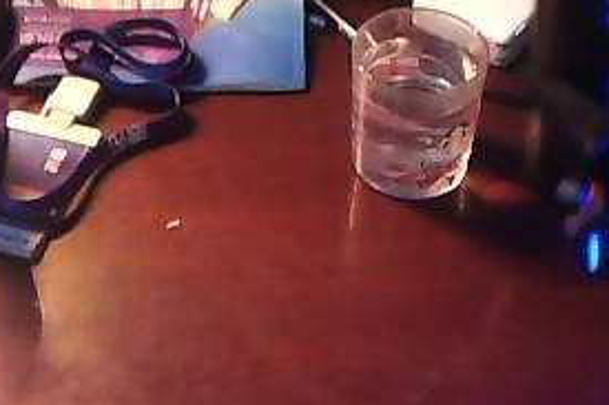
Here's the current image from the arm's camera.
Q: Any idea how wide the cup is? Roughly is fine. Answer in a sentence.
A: From the image, the width of the cup is estimated at 3 in.
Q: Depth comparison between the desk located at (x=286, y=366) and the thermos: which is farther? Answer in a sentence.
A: Of the desk and the thermos, the one with the larger depth is the desk.
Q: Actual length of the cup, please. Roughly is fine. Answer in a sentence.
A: Based on the photo, the length of the cup is estimated at 5 in.
